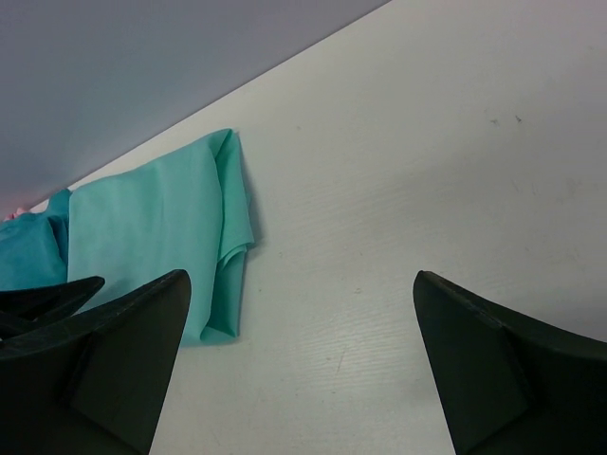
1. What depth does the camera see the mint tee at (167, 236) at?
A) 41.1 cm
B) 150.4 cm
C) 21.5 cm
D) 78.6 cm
A
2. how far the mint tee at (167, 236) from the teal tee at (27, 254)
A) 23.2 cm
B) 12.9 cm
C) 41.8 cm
A
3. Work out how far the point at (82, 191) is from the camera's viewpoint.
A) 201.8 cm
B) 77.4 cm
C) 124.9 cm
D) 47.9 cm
D
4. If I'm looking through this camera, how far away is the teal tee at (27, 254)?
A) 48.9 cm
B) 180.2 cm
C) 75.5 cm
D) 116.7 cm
A
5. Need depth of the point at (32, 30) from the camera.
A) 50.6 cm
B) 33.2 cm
B
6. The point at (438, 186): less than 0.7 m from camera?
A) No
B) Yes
B
